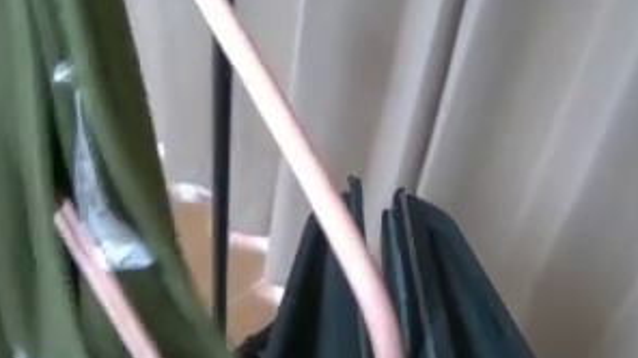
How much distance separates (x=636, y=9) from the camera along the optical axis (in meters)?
0.647

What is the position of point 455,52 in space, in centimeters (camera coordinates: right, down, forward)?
(15.4, -14.1, 80.2)

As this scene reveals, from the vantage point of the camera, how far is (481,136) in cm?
83.3

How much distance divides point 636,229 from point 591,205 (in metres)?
0.054

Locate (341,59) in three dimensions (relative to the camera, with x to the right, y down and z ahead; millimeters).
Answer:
(28, -143, 866)

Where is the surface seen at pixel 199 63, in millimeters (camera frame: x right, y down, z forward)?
(-196, -187, 1173)

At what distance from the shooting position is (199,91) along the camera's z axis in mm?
1233

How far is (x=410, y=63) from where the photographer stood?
0.837 metres

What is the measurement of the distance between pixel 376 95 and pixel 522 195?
0.214 meters

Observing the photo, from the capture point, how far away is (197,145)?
1.330 meters

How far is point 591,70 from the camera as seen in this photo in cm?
70.6

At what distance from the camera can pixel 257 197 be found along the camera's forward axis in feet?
4.135

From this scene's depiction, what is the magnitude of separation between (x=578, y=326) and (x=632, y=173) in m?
0.249

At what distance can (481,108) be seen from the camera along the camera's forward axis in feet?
2.671

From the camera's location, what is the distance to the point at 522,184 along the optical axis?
0.829m
